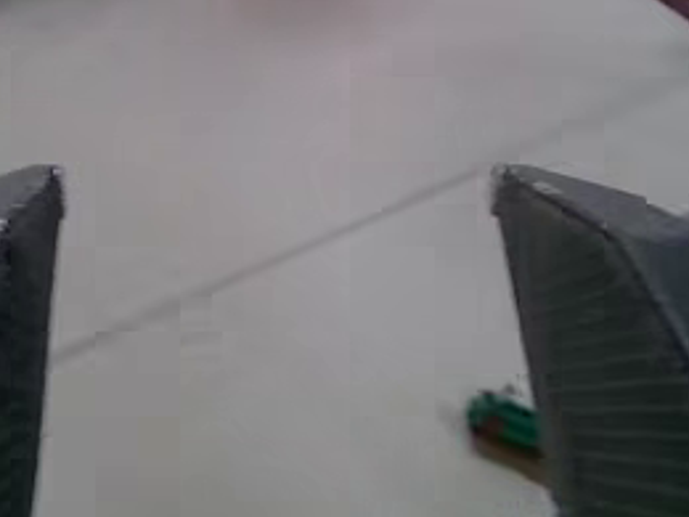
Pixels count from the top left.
**Question:** depth of the spot at pixel 555,465
**Answer:** The spot at pixel 555,465 sits 94 mm from the camera.

**Question:** Pick the farther one: the spot at pixel 677,303 or the spot at pixel 102,356.
**Answer:** In this photo, of the spot at pixel 677,303 and the spot at pixel 102,356, the more distant one is the spot at pixel 102,356.

**Question:** The spot at pixel 3,359 nearer to the lens than the spot at pixel 139,319?
**Answer:** yes

**Question:** Between the spot at pixel 3,359 and the spot at pixel 555,465, what's the distance?
**Answer:** Measured point to point, the spot at pixel 3,359 and the spot at pixel 555,465 are 47 mm apart.

**Question:** Give me the depth of the spot at pixel 274,300.
**Answer:** The estimated depth of the spot at pixel 274,300 from the camera is 391 mm.

**Question:** Let me check the distance from the spot at pixel 677,303 to the spot at pixel 642,173.
**Answer:** The segment joining the spot at pixel 677,303 and the spot at pixel 642,173 has a length of 519 mm.

